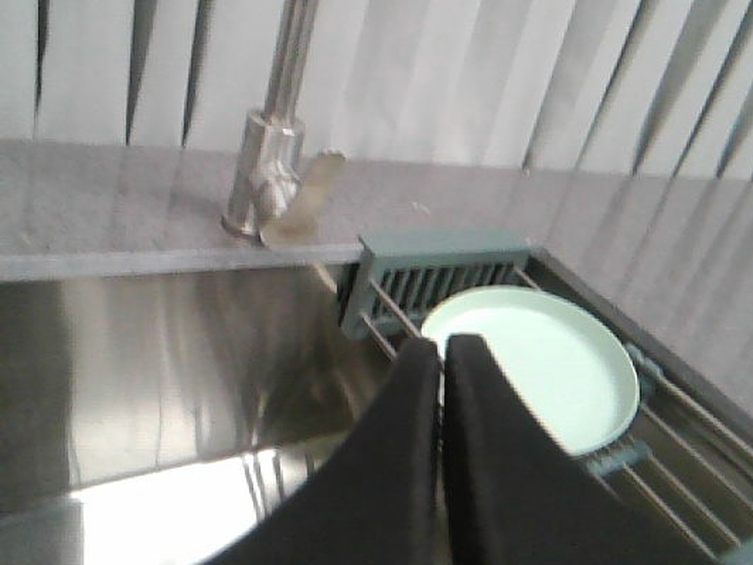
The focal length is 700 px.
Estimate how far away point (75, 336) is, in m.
0.480
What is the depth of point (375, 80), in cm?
74.2
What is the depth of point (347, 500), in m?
0.070
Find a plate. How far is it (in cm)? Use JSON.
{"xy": [561, 360], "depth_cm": 61.6}
